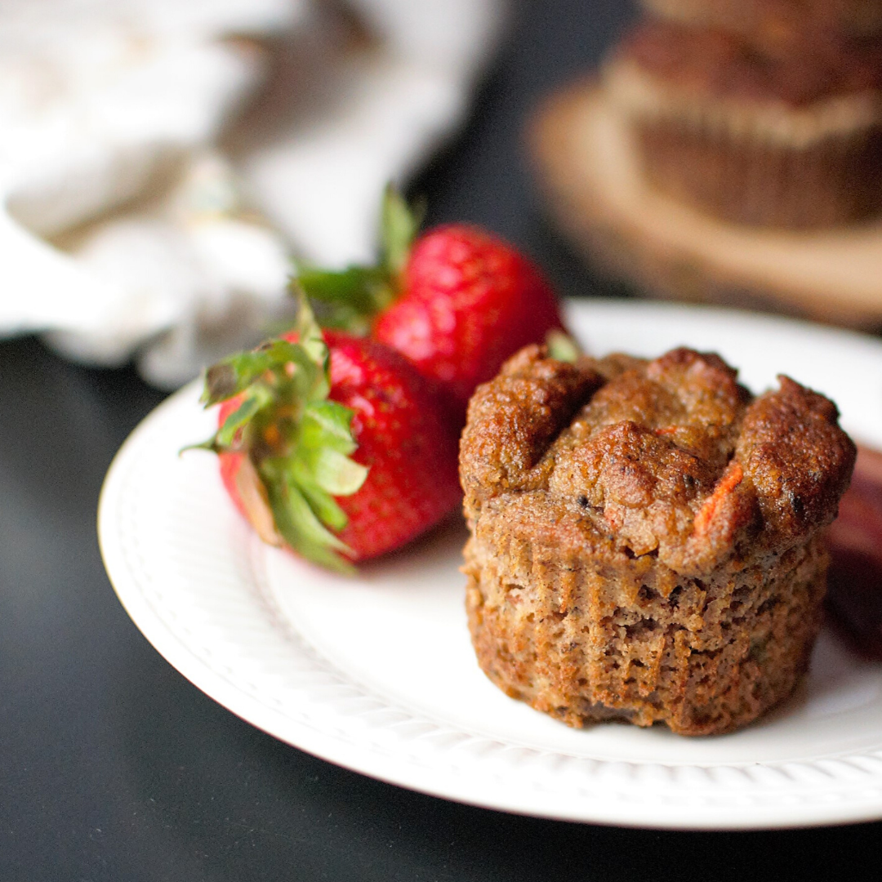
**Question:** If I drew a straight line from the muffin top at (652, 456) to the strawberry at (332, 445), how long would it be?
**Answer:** about 58 mm

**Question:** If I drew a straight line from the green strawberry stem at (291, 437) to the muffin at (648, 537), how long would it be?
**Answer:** about 74 mm

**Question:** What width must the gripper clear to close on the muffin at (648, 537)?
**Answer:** about 67 mm

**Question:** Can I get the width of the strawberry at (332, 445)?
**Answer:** about 42 mm

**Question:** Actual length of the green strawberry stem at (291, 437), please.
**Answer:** about 43 mm

